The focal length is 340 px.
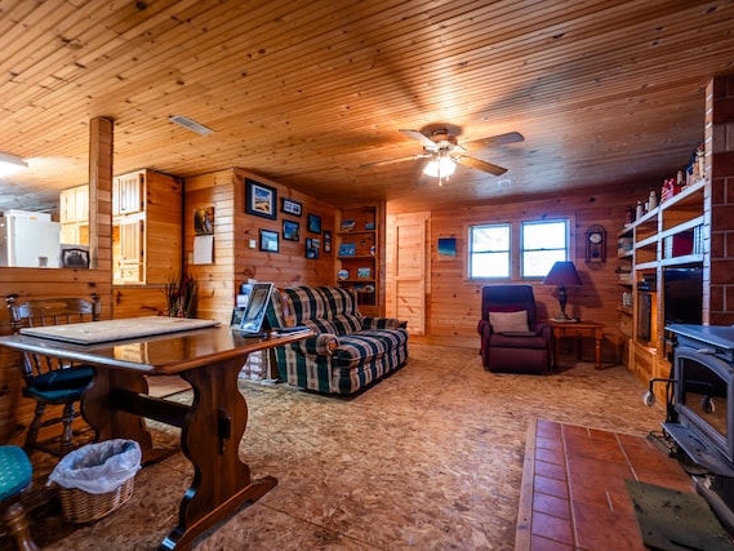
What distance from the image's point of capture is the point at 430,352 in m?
5.15

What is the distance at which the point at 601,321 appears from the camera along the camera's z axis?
4687 millimetres

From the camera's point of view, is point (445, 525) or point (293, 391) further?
point (293, 391)

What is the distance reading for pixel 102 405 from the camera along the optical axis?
6.24 feet

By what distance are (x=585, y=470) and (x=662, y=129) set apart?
2908 millimetres

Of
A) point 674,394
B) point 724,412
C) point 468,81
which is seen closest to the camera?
point 724,412

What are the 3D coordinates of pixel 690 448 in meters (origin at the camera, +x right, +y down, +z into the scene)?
(1.44, 0.77, 1.44)

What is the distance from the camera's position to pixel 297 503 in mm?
1654

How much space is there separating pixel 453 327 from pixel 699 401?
410 cm

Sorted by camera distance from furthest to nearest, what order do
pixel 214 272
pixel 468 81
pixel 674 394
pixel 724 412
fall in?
pixel 214 272 > pixel 468 81 > pixel 674 394 > pixel 724 412

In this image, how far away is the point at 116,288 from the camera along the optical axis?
145 inches

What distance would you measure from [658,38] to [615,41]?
22 centimetres

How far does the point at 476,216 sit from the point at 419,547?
501cm

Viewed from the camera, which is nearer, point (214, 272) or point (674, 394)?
point (674, 394)

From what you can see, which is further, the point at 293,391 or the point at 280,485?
the point at 293,391

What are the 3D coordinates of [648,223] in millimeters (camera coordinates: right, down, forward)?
(3171, -580, 3676)

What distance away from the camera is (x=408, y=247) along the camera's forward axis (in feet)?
20.1

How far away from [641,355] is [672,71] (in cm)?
279

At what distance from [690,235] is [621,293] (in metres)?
1.94

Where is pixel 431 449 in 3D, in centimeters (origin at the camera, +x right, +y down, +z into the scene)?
(42, 112, 215)

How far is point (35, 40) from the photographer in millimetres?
1981

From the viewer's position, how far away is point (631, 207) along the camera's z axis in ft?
14.7

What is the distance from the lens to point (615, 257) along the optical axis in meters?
4.66
